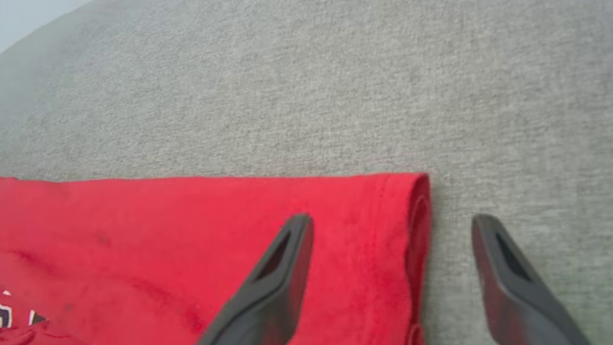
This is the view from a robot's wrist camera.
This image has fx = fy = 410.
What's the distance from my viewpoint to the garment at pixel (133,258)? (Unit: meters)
Approximately 0.213 m.
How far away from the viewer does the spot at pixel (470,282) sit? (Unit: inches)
5.0 in from the camera.
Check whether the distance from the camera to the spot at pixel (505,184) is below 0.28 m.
Yep
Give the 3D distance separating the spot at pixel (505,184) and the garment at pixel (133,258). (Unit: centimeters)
17.6 cm
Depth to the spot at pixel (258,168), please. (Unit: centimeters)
That's 19.9 cm.
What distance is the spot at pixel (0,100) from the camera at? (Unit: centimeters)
Depth: 45.7 cm.
